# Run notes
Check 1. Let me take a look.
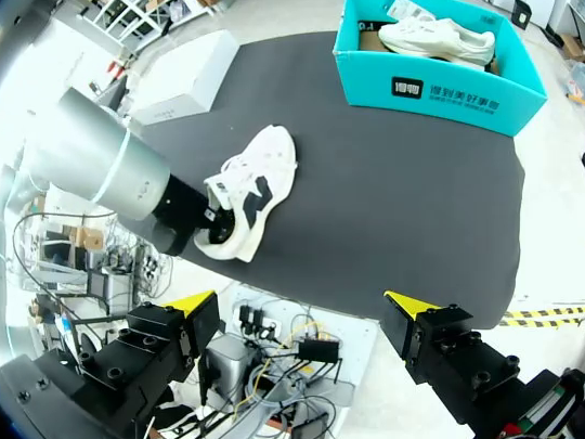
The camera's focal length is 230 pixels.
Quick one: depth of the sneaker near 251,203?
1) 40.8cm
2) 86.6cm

1) 40.8cm

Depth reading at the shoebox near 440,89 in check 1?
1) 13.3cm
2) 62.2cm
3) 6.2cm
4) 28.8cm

4) 28.8cm

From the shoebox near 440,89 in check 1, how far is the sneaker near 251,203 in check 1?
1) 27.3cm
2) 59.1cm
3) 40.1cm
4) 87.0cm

3) 40.1cm

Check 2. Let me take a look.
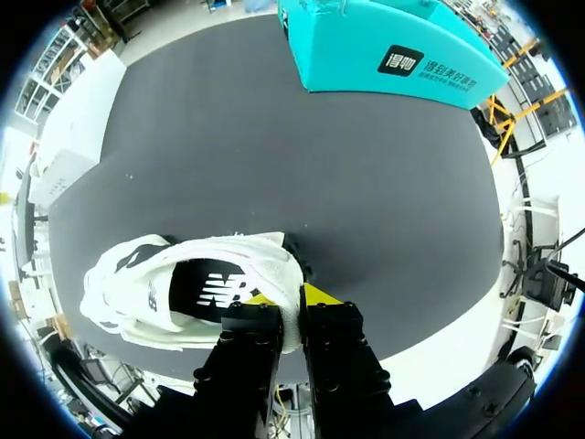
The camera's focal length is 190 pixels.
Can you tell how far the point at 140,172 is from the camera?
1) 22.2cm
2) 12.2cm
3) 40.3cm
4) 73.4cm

1) 22.2cm

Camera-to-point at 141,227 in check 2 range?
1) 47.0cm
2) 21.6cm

2) 21.6cm

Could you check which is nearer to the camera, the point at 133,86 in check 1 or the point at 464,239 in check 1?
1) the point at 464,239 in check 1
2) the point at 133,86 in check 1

1) the point at 464,239 in check 1

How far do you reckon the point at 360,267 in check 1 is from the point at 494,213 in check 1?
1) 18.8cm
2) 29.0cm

2) 29.0cm

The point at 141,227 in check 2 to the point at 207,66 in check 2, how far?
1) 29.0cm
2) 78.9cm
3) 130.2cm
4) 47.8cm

1) 29.0cm

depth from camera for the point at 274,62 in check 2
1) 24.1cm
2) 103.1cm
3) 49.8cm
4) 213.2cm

1) 24.1cm

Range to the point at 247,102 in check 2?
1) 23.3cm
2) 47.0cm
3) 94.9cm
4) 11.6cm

1) 23.3cm

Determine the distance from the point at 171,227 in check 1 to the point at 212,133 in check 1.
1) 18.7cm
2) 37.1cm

2) 37.1cm

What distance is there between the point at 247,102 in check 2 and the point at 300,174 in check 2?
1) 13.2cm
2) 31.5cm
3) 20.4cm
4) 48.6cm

1) 13.2cm

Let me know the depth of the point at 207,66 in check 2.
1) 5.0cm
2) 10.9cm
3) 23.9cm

3) 23.9cm

